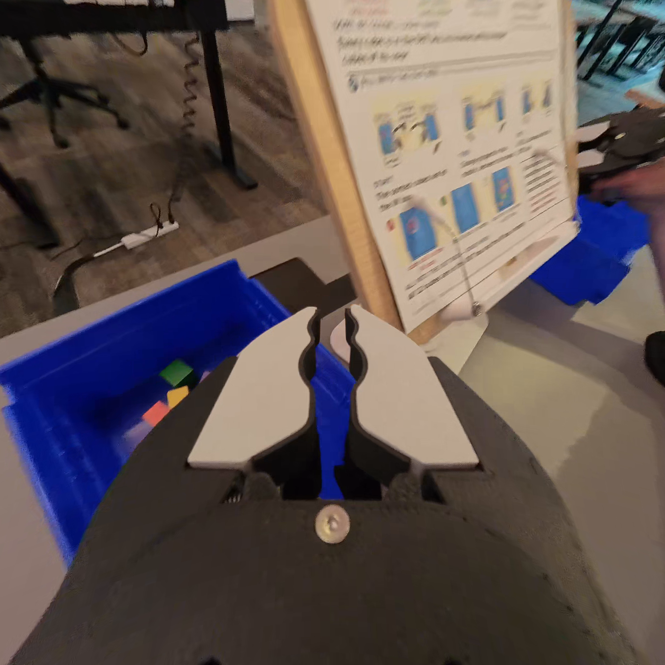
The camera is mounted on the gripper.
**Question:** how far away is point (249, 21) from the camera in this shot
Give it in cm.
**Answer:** 342.8 cm

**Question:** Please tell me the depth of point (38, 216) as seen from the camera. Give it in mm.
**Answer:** 1321 mm

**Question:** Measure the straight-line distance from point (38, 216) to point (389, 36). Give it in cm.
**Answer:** 187.8 cm

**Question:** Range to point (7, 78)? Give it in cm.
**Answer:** 201.6 cm

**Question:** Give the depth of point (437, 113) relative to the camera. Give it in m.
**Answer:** 0.186 m

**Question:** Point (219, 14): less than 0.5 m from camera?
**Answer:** No

